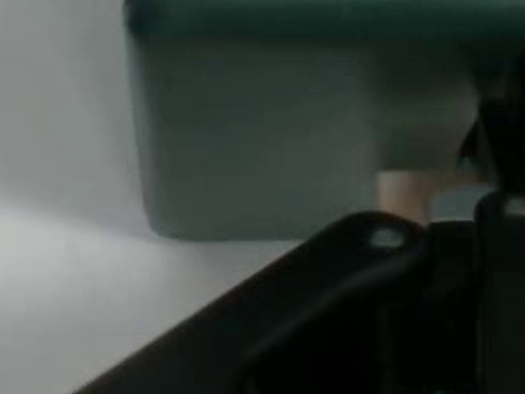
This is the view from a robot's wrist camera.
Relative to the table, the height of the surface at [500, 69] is 6 in.
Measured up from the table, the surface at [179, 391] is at 8 in.
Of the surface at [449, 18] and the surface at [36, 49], the surface at [36, 49] is lower.
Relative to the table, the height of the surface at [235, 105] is 5 in.
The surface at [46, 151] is 0 in above the table.
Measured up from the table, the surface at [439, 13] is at 6 in.
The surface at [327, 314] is 7 in above the table.
